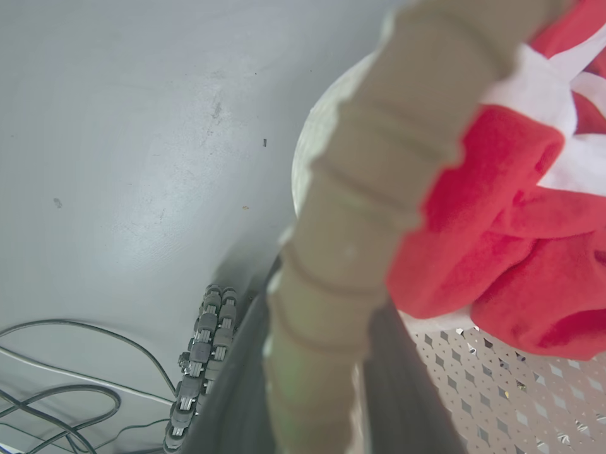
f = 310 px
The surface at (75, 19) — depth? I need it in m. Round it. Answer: 0.34 metres
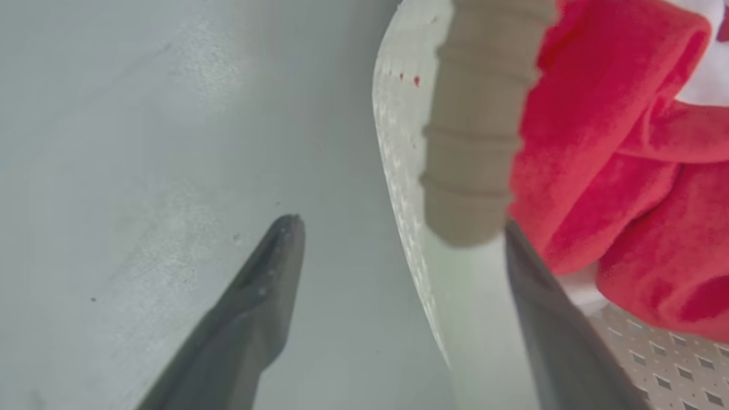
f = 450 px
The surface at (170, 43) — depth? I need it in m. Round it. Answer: 0.20 metres
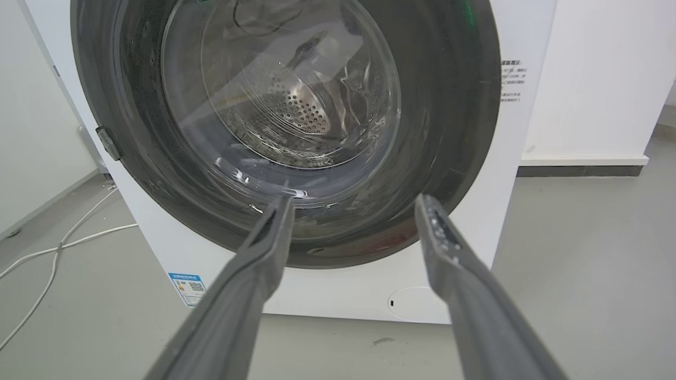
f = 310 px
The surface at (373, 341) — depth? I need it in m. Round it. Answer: 0.63 metres
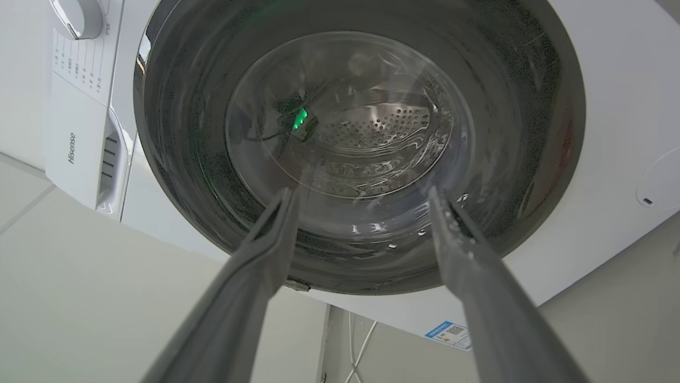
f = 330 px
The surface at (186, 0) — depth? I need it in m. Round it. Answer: 0.28 metres
